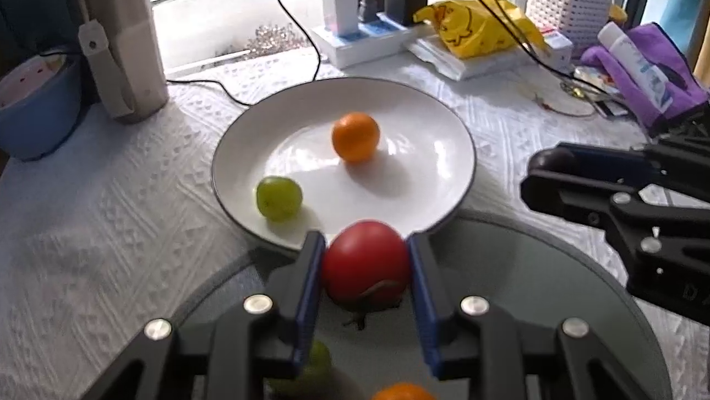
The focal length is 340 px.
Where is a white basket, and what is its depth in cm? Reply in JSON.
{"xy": [572, 4], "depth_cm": 33.4}
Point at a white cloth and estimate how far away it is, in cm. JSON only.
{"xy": [97, 236], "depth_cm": 19.4}
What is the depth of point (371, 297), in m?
0.10
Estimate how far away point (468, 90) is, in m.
0.33
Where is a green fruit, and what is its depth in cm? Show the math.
Location: (278, 196)
Edge pixels: (256, 198), (302, 198)
Apparent span = 302 - 256 = 46 px
Actual span: about 2.8 cm
Distance = focal length * actual span / apparent span = 340 * 2.8 / 46 = 20.7 cm
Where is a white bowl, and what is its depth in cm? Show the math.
Location: (419, 176)
Edge pixels: (212, 176), (473, 144)
Apparent span = sqrt((473 - 212)^2 + (176 - 144)^2) = 263 px
Actual span: about 17.6 cm
Distance = focal length * actual span / apparent span = 340 * 17.6 / 263 = 22.8 cm
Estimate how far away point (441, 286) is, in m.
0.09
